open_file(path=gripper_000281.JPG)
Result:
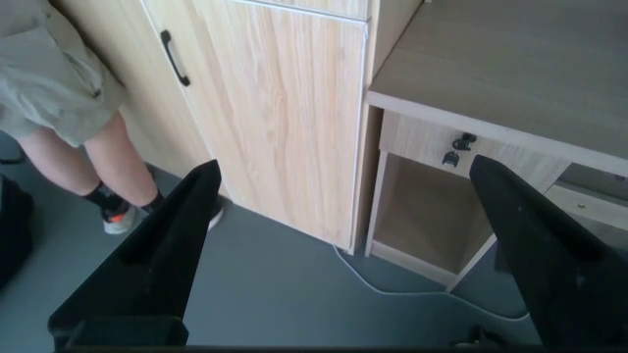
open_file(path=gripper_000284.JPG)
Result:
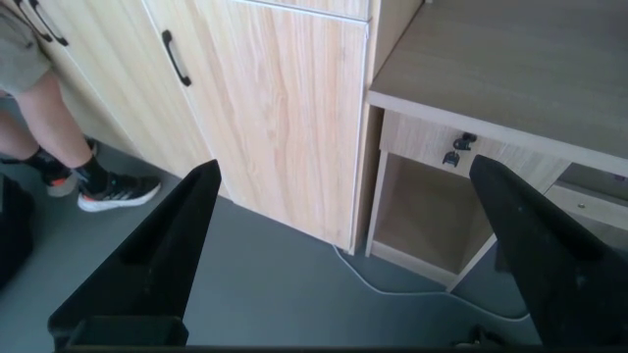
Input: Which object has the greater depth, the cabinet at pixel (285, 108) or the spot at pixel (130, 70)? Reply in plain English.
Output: Between the cabinet at pixel (285, 108) and the spot at pixel (130, 70), the more distant from the lens is the spot at pixel (130, 70).
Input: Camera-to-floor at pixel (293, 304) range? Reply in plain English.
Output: The depth of the floor at pixel (293, 304) is 37.0 inches.
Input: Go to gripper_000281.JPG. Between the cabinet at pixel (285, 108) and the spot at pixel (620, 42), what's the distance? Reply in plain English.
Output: The distance separating the cabinet at pixel (285, 108) and the spot at pixel (620, 42) is roughly 22.5 inches.
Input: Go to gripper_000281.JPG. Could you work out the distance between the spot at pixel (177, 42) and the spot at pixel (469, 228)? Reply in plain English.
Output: The distance separating the spot at pixel (177, 42) and the spot at pixel (469, 228) is roughly 34.2 inches.
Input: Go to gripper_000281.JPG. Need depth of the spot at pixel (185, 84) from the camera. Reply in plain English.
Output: Relative to the camera, the spot at pixel (185, 84) sits at a depth of 25.5 inches.
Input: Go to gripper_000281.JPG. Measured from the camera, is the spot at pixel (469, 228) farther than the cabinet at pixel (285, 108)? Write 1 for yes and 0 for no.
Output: 1
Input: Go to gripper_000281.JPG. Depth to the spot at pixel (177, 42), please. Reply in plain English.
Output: Looking through the camera, the spot at pixel (177, 42) is about 22.8 inches away.
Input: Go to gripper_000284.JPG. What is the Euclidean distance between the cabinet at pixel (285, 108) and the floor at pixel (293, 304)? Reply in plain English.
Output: Measured point to point, the cabinet at pixel (285, 108) and the floor at pixel (293, 304) are 24.1 inches apart.
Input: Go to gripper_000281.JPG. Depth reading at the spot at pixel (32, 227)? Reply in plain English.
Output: The spot at pixel (32, 227) lies at roughly 43.3 inches from the camera.
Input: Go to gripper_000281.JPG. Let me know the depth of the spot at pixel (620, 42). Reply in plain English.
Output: The camera sees the spot at pixel (620, 42) at a depth of 20.5 inches.
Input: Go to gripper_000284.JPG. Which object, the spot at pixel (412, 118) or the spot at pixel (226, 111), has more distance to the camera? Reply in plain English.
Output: Looking at the spot at pixel (412, 118) and the spot at pixel (226, 111), the one further back is the spot at pixel (226, 111).
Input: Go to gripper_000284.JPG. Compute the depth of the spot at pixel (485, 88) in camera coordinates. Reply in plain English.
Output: The range from the camera to the spot at pixel (485, 88) is 18.5 inches.
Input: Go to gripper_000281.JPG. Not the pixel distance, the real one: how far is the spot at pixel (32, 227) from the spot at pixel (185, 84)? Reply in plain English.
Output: Going straight from the spot at pixel (32, 227) to the spot at pixel (185, 84) covers 36.2 inches.
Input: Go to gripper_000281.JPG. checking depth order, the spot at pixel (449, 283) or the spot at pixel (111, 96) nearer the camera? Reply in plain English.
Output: For the spot at pixel (449, 283) versus the spot at pixel (111, 96), closer to the camera is the spot at pixel (111, 96).
